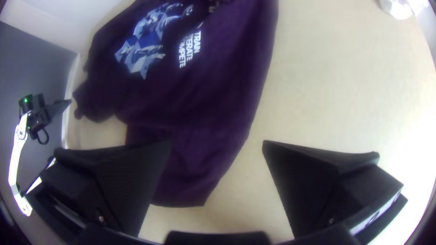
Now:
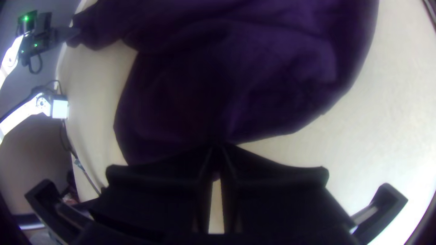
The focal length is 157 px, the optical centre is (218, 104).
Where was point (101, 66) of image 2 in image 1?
[105, 134]
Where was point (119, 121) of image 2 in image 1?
hidden
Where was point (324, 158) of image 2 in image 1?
[250, 165]
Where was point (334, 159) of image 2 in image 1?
[258, 164]
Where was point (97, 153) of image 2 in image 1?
hidden
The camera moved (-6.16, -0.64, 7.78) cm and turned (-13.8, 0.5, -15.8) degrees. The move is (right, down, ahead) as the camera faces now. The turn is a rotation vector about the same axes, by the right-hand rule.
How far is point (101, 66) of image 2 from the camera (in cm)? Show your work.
In image 1: (105, 134)
Lens distortion: too large to triangulate
Depth by eye ≈ 21.3 cm
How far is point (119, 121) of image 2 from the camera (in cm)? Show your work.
In image 1: hidden, so can't triangulate
Depth by eye ≈ 16.7 cm
